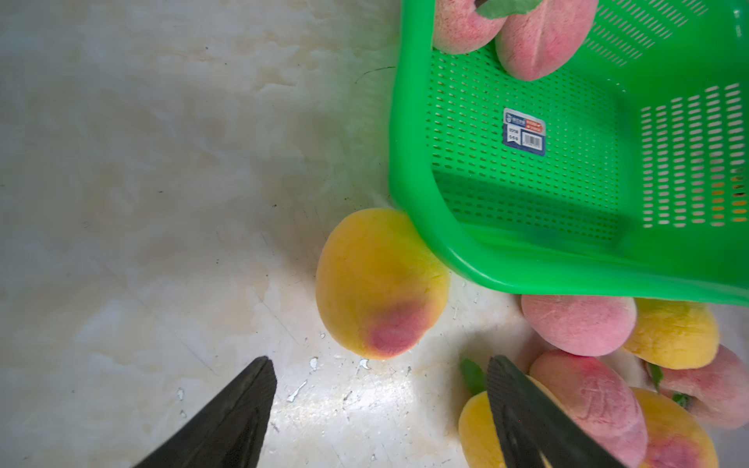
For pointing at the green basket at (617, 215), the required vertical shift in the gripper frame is down.
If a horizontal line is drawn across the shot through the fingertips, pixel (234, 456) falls below it.
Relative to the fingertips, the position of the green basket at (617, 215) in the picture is higher.
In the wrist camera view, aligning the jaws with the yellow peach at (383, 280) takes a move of 0.1 inches to the right and 0.6 inches up.
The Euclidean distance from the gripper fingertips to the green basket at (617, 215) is 13.7 inches.
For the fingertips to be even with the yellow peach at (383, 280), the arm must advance 1.3 inches.
